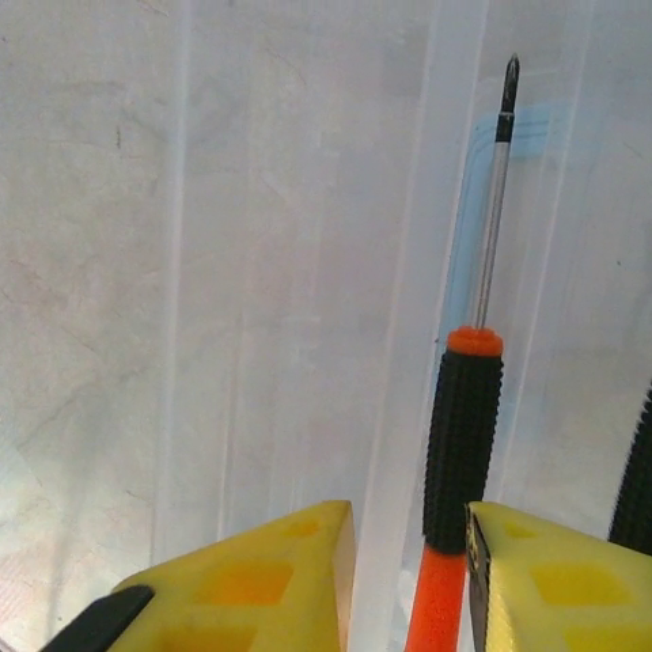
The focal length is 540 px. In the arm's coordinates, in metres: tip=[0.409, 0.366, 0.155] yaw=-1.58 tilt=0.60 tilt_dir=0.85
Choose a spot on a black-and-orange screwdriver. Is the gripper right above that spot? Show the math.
Black-and-orange screwdriver: at (462, 435)
Where the gripper would land: (447, 494)
Gap right in the picture: about 0.003 m
Gap up in the picture: about 0.012 m
Picture right, in the arm's axes = (cos(yaw), sin(yaw)) = (cos(-1.58), sin(-1.58)) = (-0.009, -1.000)
Picture up, in the arm's axes = (-sin(yaw), cos(yaw)) = (1.000, -0.009)
Move = gap right * picture right + gap up * picture up = 0.003 * (-0.009, -1.000) + 0.012 * (1.000, -0.009) = (0.012, -0.003) m
Target = tip + move = (0.409, 0.366) + (0.012, -0.003) = (0.421, 0.363) m
Distance to move = sqrt(0.012^2 + (-0.003)^2) = 0.012 m
Lined up (within 0.02 m)? 0.012 < 0.02, so yes
